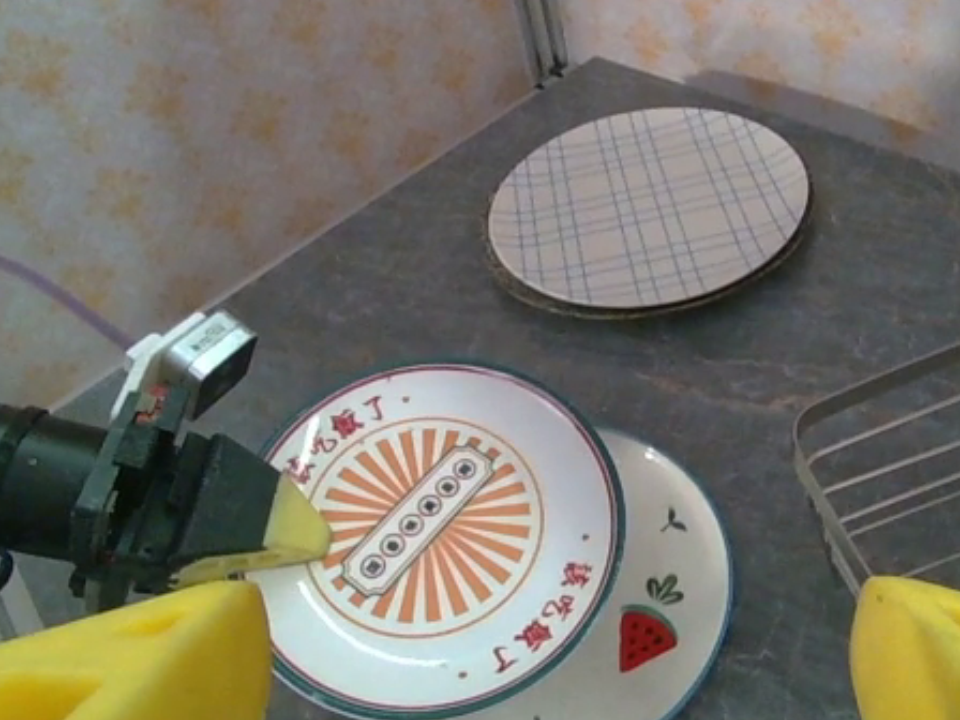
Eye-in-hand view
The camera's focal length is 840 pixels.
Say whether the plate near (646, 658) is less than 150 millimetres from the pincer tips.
no
